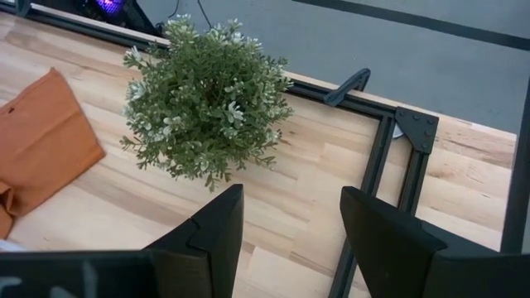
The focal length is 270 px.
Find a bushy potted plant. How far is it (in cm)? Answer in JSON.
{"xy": [208, 103], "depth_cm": 26.9}
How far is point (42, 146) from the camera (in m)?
0.482
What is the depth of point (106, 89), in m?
0.508
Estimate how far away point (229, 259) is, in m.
0.079
